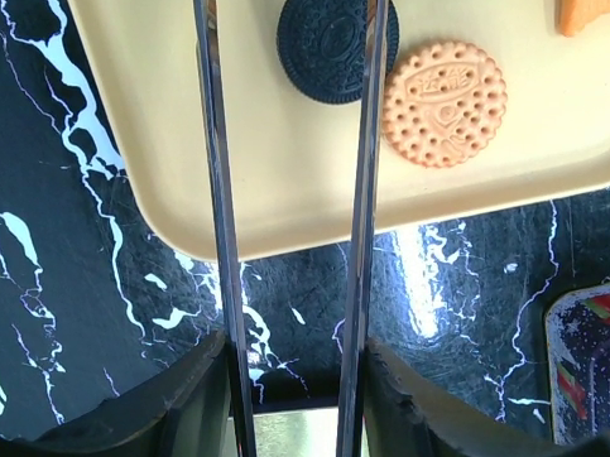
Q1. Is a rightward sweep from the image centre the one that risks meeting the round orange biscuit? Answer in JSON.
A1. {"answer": "yes"}

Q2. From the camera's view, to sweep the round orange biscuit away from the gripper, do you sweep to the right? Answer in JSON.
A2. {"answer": "yes"}

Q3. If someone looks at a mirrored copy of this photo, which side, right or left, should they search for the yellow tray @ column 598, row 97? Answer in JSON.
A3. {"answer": "left"}

